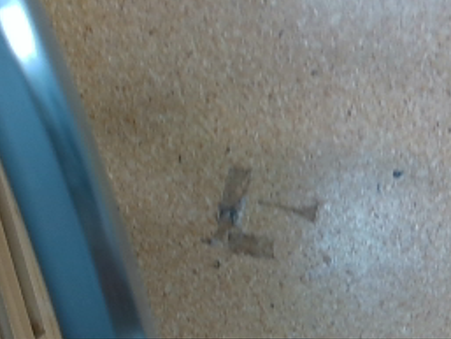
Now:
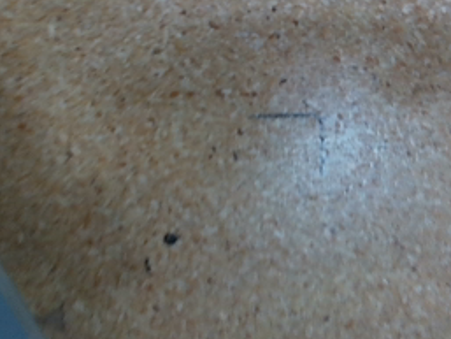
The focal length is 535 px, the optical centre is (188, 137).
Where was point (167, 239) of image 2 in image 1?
[396, 173]
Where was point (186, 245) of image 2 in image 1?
[405, 179]
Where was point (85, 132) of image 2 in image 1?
[362, 103]
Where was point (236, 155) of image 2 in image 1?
[449, 130]
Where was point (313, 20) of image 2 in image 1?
out of view
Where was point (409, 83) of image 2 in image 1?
out of view
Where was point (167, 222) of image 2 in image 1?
[398, 163]
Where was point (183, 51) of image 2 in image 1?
[432, 67]
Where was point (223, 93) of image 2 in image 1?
[450, 93]
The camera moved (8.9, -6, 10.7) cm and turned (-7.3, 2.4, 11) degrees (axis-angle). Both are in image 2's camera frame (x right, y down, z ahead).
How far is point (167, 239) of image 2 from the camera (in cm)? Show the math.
In image 1: (396, 173)
Lens distortion: small
Corrected for the turn = (396, 173) rotated by (7.3, -2.4, -11) degrees = (368, 67)
Shift in x = 368 − 167 = 201 px
Pixels from centre = 368 − 188 = 180 px
Depth = (focal length × move right − pixels from centre × move ahead) ÷ shift = (535 × 8.9 − 180 × 10.7) ÷ 201 = (4761.5 − 1926) ÷ 201 = 2835.5 ÷ 201 = 14.1 cm
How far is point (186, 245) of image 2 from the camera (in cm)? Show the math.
In image 1: (405, 179)
Lens distortion: small
Corrected for the turn = (405, 179) rotated by (7.3, -2.4, -11) degrees = (377, 71)
Shift in x = 377 − 186 = 191 px
Pixels from centre = 377 − 188 = 189 px
Depth = (focal length × move right − pixels from centre × move ahead) ÷ shift = (535 × 8.9 − 189 × 10.7) ÷ 191 = (4761.5 − 2022.3) ÷ 191 = 2739.2 ÷ 191 = 14.3 cm
